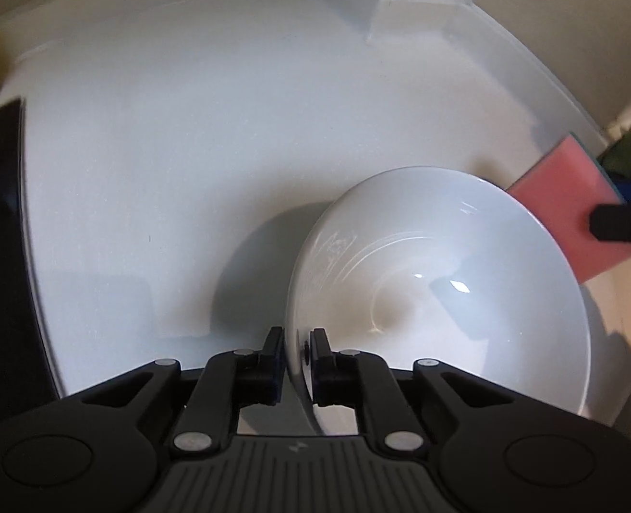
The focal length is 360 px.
> distance from camera to point <12, 215>? Round it. Use a full sentence.
From the lens, point <12, 215> is about 0.16 metres away.
> What is the distance between the white bowl at <444, 286> and point <459, 147>, measured point to point? Round it. Use a full sentence.
The real-world distance between the white bowl at <444, 286> and point <459, 147> is approximately 0.14 metres.
> Give me the range from the camera to point <472, 30>. Round it. Use a full sentence.
From where the picture was taken, point <472, 30> is about 0.33 metres away.
> Could you tell me how far apart point <376, 102> and point <404, 261> really are? Round it. Use a full sentence.
The vector from point <376, 102> to point <404, 261> has a length of 0.16 metres.
